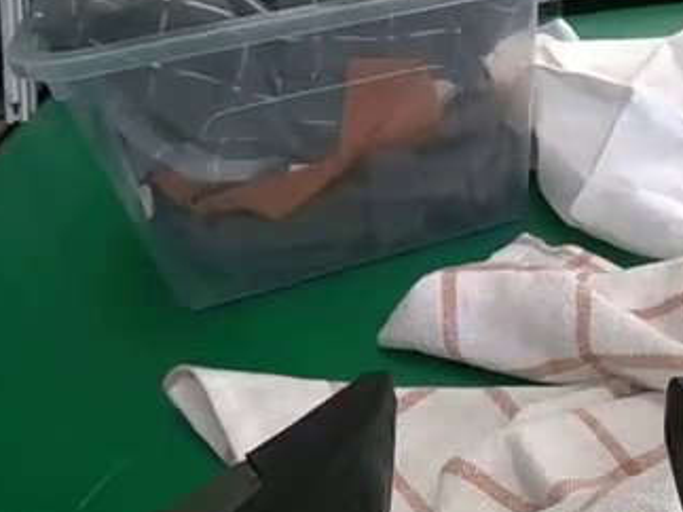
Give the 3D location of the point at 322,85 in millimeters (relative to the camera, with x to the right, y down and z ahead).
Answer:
(-7, -78, 326)

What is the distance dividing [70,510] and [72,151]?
38.3 cm

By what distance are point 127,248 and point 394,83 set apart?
0.22 metres

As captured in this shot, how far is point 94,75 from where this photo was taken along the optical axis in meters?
0.29

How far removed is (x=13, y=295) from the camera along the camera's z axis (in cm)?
44.5

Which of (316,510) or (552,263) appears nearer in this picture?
(316,510)

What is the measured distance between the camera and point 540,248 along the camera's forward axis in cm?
36.7

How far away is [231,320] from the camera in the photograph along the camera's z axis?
1.262 ft

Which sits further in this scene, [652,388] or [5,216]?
[5,216]

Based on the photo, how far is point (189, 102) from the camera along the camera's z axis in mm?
315

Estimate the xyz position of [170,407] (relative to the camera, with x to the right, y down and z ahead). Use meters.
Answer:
(-0.078, 0.071, 0.337)

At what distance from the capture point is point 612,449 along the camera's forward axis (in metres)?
0.23

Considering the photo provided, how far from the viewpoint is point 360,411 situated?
9.0cm

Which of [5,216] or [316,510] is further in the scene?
[5,216]

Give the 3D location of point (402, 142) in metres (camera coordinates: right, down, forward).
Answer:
(0.033, -0.059, 0.361)

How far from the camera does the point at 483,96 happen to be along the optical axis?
0.35 meters

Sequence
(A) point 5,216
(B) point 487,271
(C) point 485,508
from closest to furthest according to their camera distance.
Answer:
(C) point 485,508, (B) point 487,271, (A) point 5,216

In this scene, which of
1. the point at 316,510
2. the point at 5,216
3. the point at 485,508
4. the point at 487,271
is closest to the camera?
the point at 316,510

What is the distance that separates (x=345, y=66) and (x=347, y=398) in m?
0.26

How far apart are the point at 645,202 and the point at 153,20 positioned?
261mm

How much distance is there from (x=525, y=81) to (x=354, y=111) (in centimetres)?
9.2

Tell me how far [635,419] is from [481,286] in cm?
9.0

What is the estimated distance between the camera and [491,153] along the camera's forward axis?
37.6 cm
